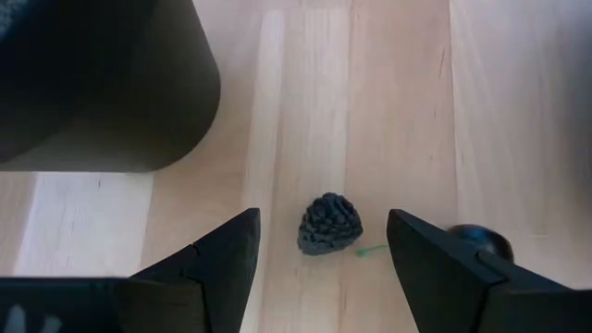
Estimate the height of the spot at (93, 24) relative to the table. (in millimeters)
Its height is 87 mm.
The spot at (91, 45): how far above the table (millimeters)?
It's 85 mm up.
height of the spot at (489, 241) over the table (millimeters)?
Its height is 19 mm.
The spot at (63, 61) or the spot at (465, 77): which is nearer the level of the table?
The spot at (465, 77) is lower.
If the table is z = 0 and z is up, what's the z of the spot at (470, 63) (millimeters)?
It's 0 mm up.
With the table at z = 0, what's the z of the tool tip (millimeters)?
I'd estimate 22 mm.
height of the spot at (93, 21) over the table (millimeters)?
Its height is 88 mm.
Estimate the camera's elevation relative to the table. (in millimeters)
The camera is at 134 mm.
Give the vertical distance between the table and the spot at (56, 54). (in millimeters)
Its height is 89 mm.
